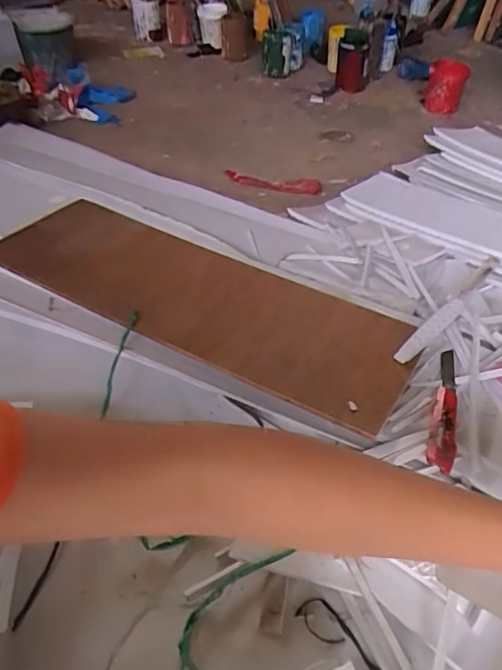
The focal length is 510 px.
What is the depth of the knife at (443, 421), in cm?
64.4
